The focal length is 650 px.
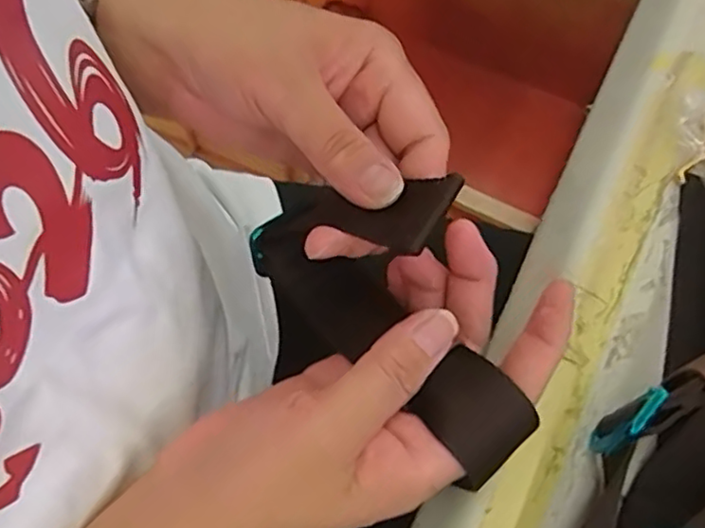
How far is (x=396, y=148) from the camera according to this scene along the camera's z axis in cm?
27.6

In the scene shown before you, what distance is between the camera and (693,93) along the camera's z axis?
369mm

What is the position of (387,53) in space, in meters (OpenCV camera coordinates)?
(0.014, -0.088, 0.270)

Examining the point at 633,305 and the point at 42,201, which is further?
the point at 633,305

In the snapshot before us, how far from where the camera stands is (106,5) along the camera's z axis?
292mm

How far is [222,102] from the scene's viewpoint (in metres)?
0.271

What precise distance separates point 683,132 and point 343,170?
0.223 m

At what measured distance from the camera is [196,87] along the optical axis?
27.5 centimetres

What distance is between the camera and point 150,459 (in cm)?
27.0

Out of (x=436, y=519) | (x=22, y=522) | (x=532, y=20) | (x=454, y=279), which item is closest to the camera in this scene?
(x=22, y=522)

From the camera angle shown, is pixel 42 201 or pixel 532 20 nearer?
pixel 42 201

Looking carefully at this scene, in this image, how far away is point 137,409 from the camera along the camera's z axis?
0.265m

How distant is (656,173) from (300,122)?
0.719ft

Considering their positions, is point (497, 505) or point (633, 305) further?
point (633, 305)

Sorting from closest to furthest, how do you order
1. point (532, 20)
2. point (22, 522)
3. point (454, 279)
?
point (22, 522) < point (454, 279) < point (532, 20)

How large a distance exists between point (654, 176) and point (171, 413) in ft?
0.936

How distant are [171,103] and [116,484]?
166 mm

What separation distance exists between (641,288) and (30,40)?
299mm

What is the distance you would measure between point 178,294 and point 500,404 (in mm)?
140

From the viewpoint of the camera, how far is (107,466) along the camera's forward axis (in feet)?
0.836

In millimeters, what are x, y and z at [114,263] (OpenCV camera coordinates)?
(-90, 0, 244)

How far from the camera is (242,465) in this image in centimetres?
22.0

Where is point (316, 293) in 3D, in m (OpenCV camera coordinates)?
(-0.017, 0.014, 0.309)
